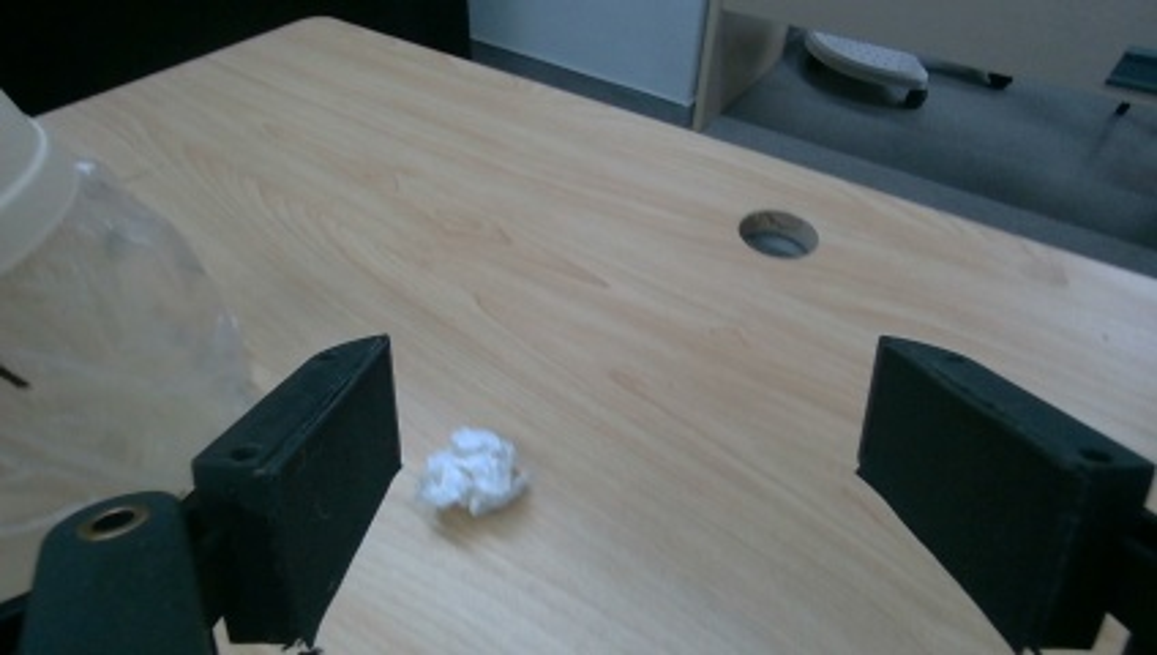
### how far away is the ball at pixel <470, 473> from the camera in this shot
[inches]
Approx. 9.1 inches.

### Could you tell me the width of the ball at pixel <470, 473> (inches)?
Approx. 1.5 inches.

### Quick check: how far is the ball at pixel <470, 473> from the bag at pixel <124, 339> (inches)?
Approx. 5.1 inches.

